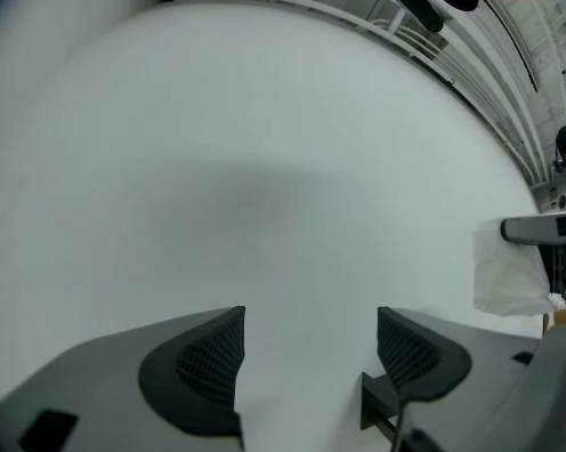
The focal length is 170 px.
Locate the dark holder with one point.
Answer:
(539, 229)

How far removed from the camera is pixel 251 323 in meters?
0.16

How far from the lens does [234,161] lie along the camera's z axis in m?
0.20

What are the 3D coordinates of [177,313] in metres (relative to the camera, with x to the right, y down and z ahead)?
(-0.105, 0.083, 0.149)

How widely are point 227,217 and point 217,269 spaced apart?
0.182 ft

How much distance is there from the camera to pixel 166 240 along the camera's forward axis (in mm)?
165

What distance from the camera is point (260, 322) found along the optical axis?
161 mm

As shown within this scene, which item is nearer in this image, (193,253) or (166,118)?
(193,253)

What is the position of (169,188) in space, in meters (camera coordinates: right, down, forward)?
(-0.128, -0.041, 0.180)

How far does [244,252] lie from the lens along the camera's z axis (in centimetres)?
17.7

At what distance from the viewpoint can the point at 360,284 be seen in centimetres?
18.9

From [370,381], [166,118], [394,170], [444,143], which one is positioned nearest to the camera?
[370,381]

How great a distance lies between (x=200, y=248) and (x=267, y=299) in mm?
85

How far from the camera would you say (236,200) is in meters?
0.19

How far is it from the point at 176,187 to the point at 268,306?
163 millimetres

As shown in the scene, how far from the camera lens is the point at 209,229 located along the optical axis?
0.581 ft

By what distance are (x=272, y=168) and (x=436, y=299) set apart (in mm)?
327

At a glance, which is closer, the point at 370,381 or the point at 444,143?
the point at 370,381
